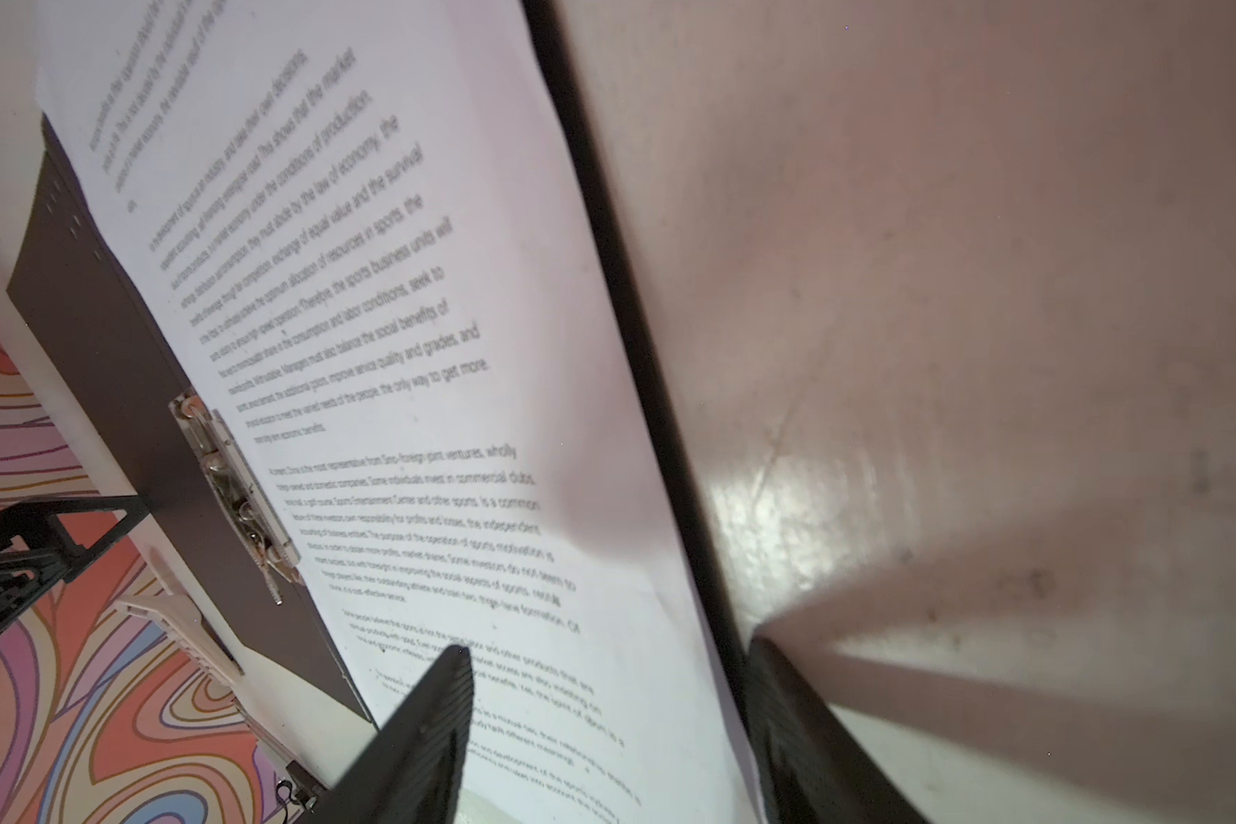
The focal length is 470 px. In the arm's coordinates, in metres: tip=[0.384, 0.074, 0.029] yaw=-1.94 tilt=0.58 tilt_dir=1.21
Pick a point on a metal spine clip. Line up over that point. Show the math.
Metal spine clip: pixel (240, 497)
Where the gripper would land: (638, 611)
Offset right in the picture: about -0.215 m
Offset up in the picture: about -0.056 m (measured parallel to the ground, though from here the point appears above the landing spot)
Picture right, in the arm's axes = (cos(yaw), sin(yaw)) = (cos(-1.94), sin(-1.94)) = (-0.361, -0.933)
Picture up, in the arm's axes = (-sin(yaw), cos(yaw)) = (0.933, -0.361)
Move = offset right * picture right + offset up * picture up = -0.215 * (-0.361, -0.933) + (-0.056) * (0.933, -0.361) = (0.025, 0.221) m
New position = tip + move = (0.384, 0.074) + (0.025, 0.221) = (0.409, 0.295) m
Distance to move = sqrt(0.025^2 + 0.221^2) = 0.222 m
Already lined up (within 0.02 m)? 0.222 >= 0.02, so no
